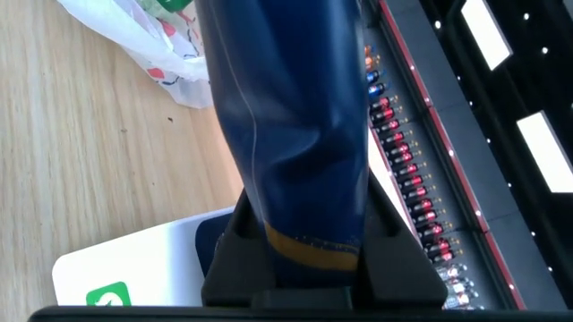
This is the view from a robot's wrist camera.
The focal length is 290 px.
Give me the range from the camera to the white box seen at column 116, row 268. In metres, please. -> 0.11 m
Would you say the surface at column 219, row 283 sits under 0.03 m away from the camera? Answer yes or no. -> No
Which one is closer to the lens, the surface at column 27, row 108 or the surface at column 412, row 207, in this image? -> The surface at column 27, row 108
